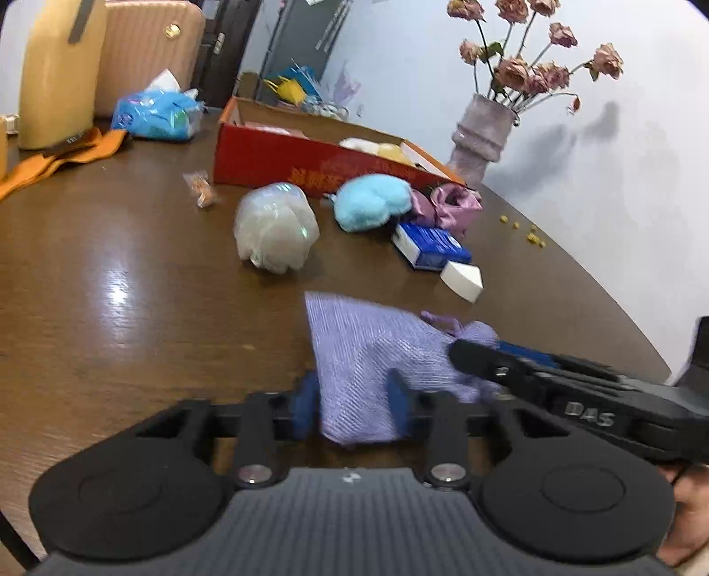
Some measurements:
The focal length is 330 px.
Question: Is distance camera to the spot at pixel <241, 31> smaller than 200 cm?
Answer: no

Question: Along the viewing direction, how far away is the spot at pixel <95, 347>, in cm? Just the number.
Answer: 14.1

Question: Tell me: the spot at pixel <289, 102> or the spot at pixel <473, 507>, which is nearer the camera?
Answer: spot at pixel <473, 507>

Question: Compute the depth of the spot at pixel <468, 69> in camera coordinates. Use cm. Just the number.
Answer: 101.9

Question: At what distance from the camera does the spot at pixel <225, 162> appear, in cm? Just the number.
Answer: 31.8

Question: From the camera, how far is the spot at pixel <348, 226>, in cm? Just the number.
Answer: 33.3

